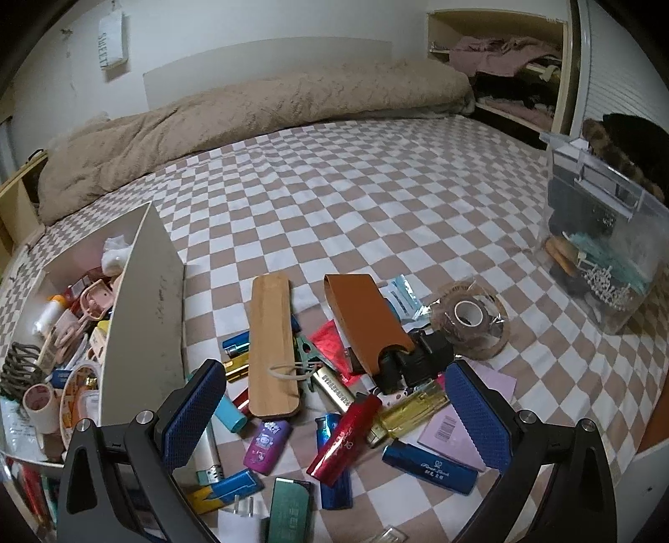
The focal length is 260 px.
Input: How far away does the blue lighter seen at (430,462) sit from the point where this was shot?
Output: approximately 154 mm
Input: Determine whether the glossy red lighter seen at (344,439) or the wooden strip seen at (273,347) is closer to the camera.
Output: the glossy red lighter
Input: what's the real distance the wooden strip seen at (273,347) to the tan leather case seen at (365,318)
Output: approximately 87 mm
Input: What distance is the tan leather case seen at (365,318) from the camera at?
Output: approximately 216 mm
Input: Estimate depth: the tape roll seen at (469,318).
Output: approximately 225 mm
Input: Which is closest to the camera between the surface at (162,412) and the surface at (495,314)?
Output: the surface at (162,412)
